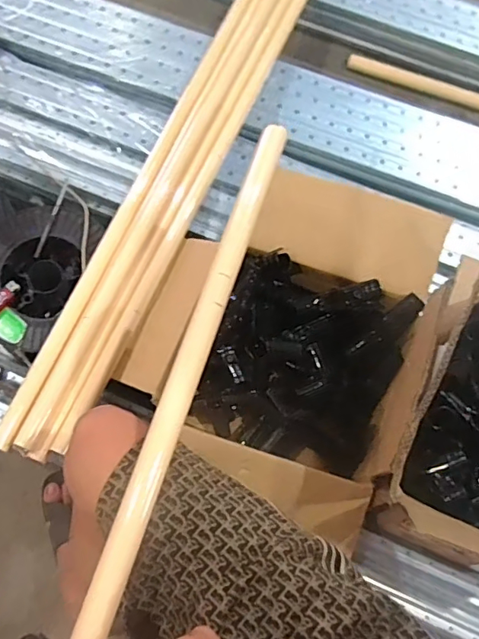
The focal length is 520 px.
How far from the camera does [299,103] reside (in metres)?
1.07

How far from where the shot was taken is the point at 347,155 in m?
1.04

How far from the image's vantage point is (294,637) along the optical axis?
40.1cm

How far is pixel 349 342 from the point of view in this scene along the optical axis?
0.82 m

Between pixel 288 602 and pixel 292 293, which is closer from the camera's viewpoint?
pixel 288 602

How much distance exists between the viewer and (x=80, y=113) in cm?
101.2

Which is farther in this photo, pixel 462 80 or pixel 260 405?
pixel 462 80

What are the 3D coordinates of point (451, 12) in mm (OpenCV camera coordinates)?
(427, -619, 1177)

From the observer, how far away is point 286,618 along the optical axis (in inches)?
15.91

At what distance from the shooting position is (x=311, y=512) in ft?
2.29

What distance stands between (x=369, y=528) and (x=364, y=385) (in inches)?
8.48

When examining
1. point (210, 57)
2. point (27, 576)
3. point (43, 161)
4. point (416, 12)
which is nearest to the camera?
point (27, 576)

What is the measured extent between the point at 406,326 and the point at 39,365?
1.779ft

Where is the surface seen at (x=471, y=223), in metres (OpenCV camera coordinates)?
(0.432, -0.174, 1.049)

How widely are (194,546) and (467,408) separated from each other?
0.46 m

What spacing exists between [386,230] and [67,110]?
640mm

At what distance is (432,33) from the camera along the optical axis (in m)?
1.17

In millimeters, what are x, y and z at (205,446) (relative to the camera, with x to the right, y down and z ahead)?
(-48, 176, 700)

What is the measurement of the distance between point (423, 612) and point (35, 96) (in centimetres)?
111.0

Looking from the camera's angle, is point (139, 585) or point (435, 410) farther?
point (435, 410)

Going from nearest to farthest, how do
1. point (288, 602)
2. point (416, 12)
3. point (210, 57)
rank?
point (288, 602) < point (210, 57) < point (416, 12)

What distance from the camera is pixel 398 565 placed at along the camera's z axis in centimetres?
75.0

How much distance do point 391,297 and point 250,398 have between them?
0.838ft
